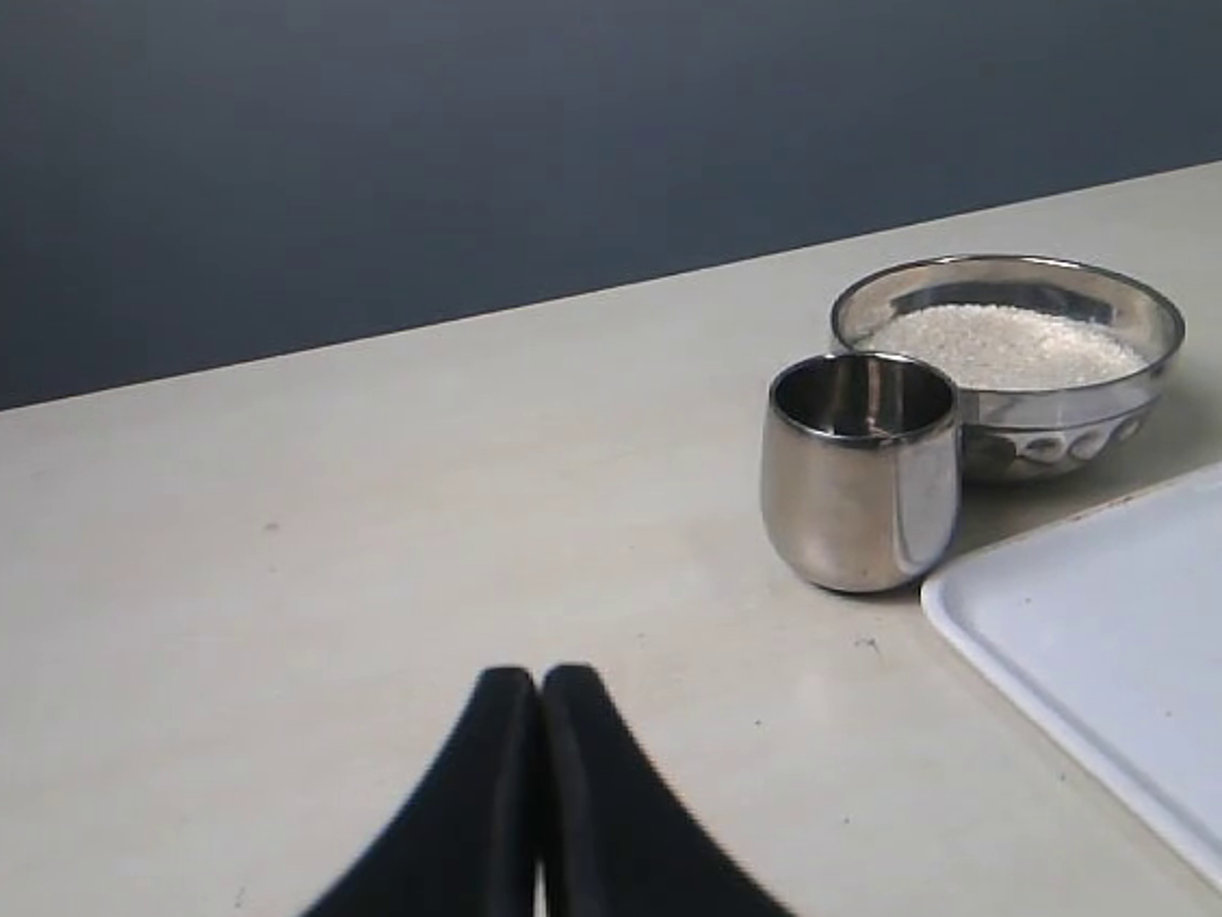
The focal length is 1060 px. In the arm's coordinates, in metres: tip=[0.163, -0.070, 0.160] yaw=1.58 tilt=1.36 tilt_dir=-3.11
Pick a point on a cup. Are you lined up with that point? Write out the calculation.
Cup: at (859, 471)
Where the gripper would land if it went straight down: below the image
Offset right in the image: about 0.111 m
Offset up in the image: about 0.252 m
Image right, in the arm's axes = (cos(yaw), sin(yaw)) = (cos(1.58), sin(1.58)) = (-0.009, 1.000)
Image up, in the arm's axes = (-sin(yaw), cos(yaw)) = (-1.000, -0.009)
Move = offset right * image right + offset up * image up = 0.111 * (-0.009, 1.000) + 0.252 * (-1.000, -0.009) = (-0.253, 0.109) m
Goal = tip + move = (0.163, -0.070) + (-0.253, 0.109) = (-0.090, 0.039) m
Distance to move = sqrt((-0.253)^2 + 0.109^2) = 0.275 m
Lined up (within 0.02 m)? 0.275 >= 0.02, so no
